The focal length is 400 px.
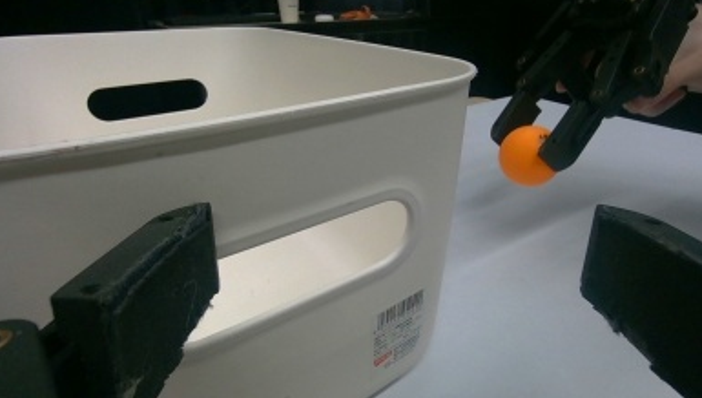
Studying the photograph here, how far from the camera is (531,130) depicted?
25.3 cm

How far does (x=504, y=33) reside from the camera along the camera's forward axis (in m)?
1.264

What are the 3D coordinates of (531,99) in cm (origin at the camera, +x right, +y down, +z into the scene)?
(13.0, -7.2, 27.9)

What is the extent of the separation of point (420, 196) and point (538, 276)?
6.70 inches

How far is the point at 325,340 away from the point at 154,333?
9.3 centimetres

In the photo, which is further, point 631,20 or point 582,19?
point 582,19

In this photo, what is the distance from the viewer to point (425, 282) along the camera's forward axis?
0.574ft

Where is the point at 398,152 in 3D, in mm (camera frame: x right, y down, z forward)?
(16, -16, 132)

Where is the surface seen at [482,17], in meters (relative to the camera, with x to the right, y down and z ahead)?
(0.420, -0.580, 1.238)

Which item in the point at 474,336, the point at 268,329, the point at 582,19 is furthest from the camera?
the point at 582,19

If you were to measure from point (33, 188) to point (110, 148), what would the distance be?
1.6cm

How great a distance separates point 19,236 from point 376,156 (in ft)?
0.295

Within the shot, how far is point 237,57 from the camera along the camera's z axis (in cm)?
32.2

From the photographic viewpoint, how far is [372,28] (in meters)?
1.103

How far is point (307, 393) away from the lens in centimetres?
15.7

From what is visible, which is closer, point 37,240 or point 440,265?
point 37,240

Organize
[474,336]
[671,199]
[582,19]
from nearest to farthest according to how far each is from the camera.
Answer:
[474,336] → [582,19] → [671,199]

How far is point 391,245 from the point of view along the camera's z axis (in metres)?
0.239

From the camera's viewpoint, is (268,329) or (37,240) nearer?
(37,240)

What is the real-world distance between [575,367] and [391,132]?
0.562 ft

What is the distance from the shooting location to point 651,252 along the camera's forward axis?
0.067 meters

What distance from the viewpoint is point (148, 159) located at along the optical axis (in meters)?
0.089

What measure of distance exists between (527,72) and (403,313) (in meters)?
0.207
